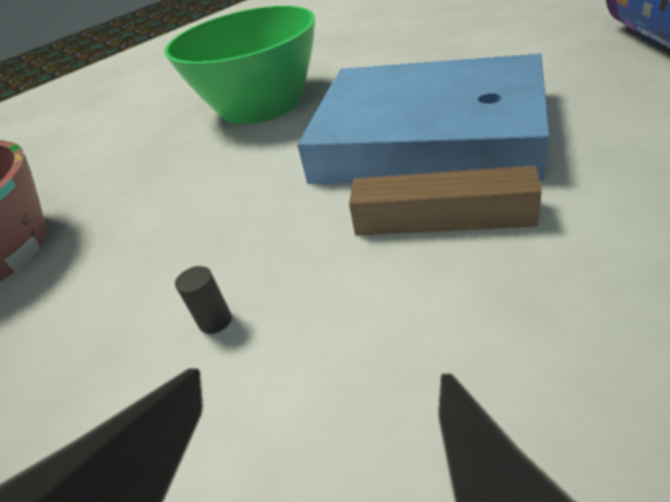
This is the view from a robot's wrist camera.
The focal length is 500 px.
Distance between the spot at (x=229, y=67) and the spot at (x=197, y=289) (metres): 0.18
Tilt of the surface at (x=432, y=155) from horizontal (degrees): 90
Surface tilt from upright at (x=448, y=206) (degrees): 0
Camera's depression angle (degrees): 39
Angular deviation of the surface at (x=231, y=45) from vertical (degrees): 22
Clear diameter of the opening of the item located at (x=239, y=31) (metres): 0.10
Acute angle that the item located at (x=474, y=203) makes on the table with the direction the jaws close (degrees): 6
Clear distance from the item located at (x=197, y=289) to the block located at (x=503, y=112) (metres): 0.10
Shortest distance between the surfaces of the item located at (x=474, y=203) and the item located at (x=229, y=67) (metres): 0.12
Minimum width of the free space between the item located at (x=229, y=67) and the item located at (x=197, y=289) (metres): 0.16
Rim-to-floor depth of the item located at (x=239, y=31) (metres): 0.05
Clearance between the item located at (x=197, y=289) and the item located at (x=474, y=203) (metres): 0.07
